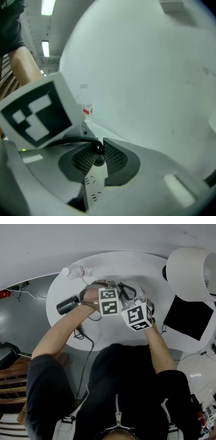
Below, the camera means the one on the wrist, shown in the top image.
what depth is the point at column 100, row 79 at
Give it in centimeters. 32.8
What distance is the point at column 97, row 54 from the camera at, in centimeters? 30.7
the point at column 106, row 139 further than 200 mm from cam no
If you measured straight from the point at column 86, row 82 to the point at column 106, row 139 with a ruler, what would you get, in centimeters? 43.5
